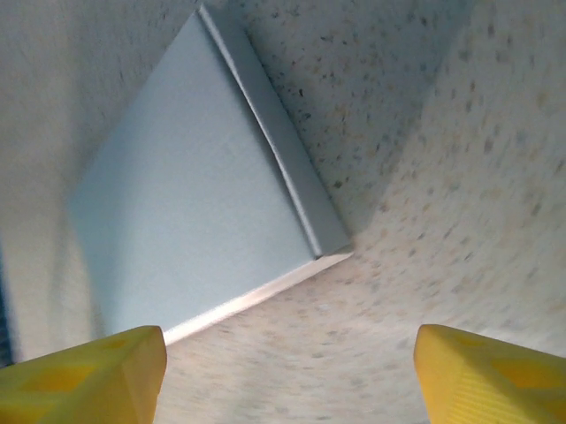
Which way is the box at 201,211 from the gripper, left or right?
Left.
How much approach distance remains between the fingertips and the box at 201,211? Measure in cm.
8.9 centimetres.
